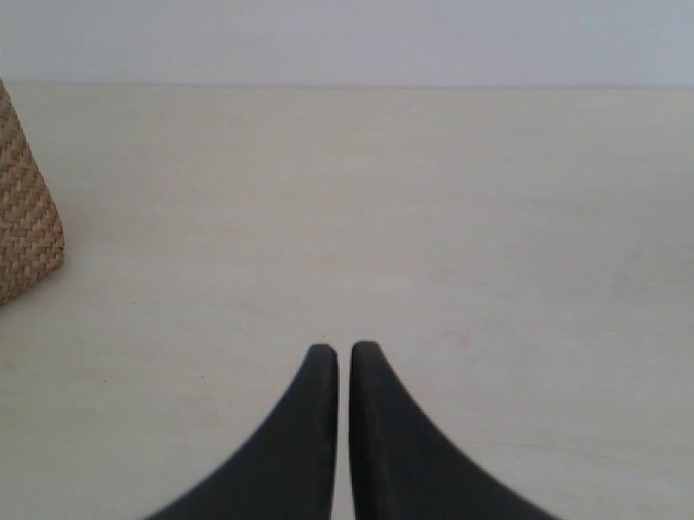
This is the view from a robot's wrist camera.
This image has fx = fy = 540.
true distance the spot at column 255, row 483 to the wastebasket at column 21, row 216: 0.379 m
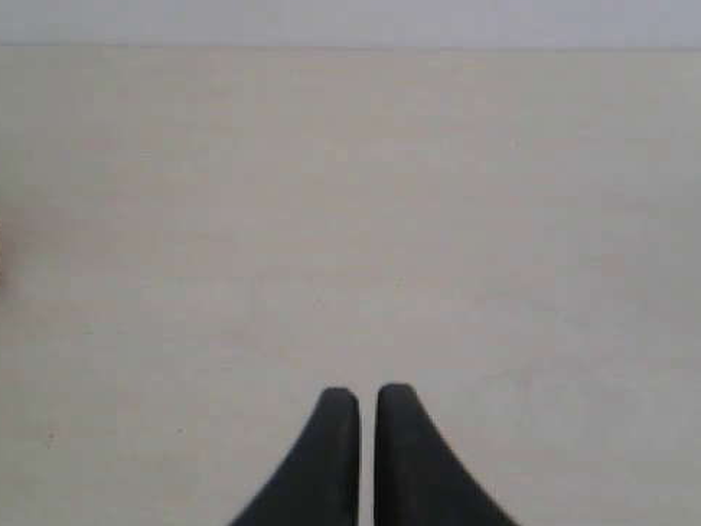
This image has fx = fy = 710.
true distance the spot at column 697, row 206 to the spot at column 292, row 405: 0.278 m
